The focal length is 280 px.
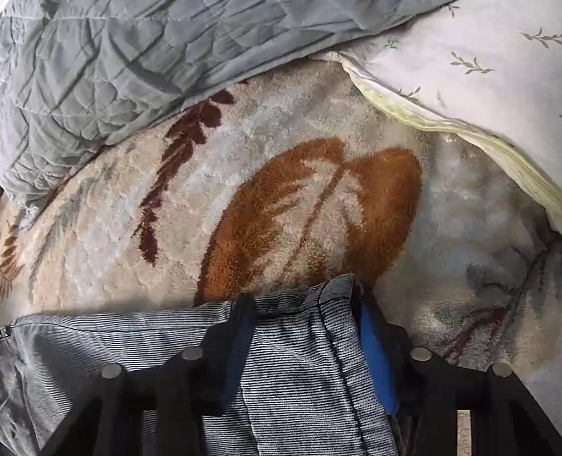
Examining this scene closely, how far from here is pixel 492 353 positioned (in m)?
0.093

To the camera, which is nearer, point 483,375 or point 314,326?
point 483,375

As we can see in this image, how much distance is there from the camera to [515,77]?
89mm

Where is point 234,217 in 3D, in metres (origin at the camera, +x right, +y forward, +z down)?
(-0.028, 0.170, -0.006)

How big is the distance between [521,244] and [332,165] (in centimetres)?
11.6

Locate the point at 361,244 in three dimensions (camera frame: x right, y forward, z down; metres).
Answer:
(0.041, 0.140, 0.009)

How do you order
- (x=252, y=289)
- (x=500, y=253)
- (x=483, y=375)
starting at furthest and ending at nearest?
1. (x=252, y=289)
2. (x=500, y=253)
3. (x=483, y=375)

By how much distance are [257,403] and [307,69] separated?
22.5 centimetres

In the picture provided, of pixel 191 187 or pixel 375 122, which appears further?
pixel 191 187

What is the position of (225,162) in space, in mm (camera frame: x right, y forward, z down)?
(-38, 187, -44)

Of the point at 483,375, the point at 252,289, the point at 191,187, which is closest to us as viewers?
the point at 483,375

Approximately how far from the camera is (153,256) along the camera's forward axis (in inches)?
7.19

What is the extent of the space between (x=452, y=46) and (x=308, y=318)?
6.59 inches

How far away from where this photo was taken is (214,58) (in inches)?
6.62

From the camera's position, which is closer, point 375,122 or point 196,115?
point 375,122

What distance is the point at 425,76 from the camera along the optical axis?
5.26 inches

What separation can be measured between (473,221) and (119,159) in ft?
0.933

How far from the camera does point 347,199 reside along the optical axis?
0.152m

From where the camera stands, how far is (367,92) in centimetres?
16.6

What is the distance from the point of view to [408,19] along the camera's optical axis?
13.4 centimetres

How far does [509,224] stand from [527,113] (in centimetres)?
5.8

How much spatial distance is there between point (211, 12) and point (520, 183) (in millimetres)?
195

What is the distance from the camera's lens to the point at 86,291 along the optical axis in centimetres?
19.7
